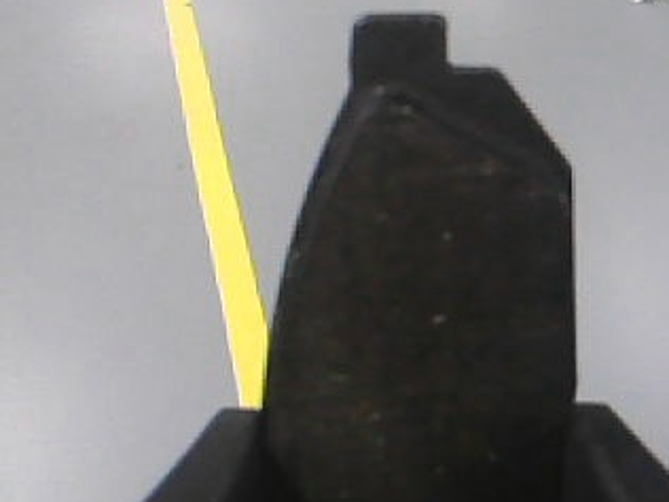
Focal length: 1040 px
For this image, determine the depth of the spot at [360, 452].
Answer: The camera depth at the spot at [360, 452] is 0.12 meters.
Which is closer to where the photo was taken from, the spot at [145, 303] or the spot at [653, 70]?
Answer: Weighing the spot at [145, 303] against the spot at [653, 70] for camera distance, the nearer is the spot at [145, 303].
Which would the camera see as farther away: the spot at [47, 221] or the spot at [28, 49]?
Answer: Between the spot at [47, 221] and the spot at [28, 49], the object deeper in the scene is the spot at [28, 49].
